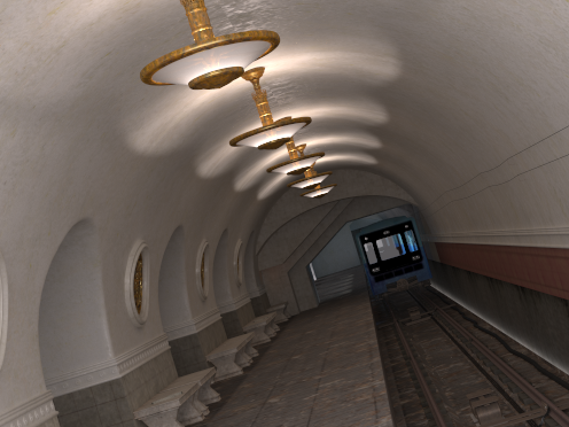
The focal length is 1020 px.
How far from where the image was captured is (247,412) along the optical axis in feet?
43.8

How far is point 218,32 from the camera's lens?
9660 mm

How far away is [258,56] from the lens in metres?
7.21

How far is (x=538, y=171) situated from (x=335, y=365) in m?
5.49

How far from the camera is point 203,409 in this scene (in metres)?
14.4

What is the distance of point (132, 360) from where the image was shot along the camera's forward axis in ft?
44.4

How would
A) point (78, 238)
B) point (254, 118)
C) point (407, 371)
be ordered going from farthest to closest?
point (407, 371) → point (254, 118) → point (78, 238)

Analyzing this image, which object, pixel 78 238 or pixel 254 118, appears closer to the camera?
pixel 78 238

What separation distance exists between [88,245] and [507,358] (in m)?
8.64

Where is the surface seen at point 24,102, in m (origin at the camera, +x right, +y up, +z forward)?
(-1.99, 0.85, 7.91)

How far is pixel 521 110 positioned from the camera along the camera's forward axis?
396 inches

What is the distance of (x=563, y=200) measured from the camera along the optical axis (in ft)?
35.3

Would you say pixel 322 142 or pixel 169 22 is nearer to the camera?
pixel 169 22

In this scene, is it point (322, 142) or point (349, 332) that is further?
point (322, 142)

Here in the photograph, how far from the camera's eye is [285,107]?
1560 centimetres

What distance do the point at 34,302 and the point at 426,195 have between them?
17465mm

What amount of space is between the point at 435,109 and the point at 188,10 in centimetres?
704

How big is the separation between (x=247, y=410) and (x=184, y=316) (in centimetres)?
536

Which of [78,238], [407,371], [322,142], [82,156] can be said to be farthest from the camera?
[322,142]

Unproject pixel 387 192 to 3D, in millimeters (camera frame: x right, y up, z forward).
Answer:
(3142, 646, 31007)

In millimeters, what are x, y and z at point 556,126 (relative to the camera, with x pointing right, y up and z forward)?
(2512, 798, 9306)

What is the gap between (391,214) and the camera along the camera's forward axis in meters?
50.6

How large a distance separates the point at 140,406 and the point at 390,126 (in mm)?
7108
